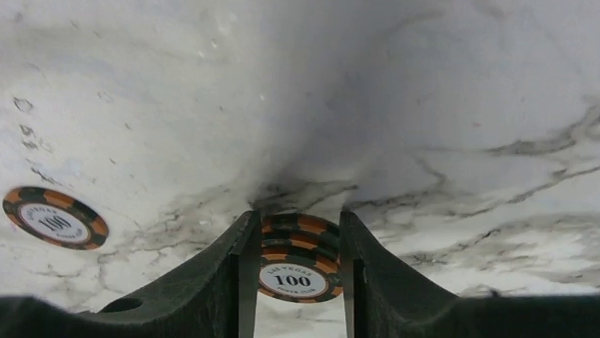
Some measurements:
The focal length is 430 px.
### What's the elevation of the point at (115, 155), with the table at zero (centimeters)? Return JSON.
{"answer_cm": 0.0}

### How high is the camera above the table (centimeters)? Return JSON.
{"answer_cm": 8.6}

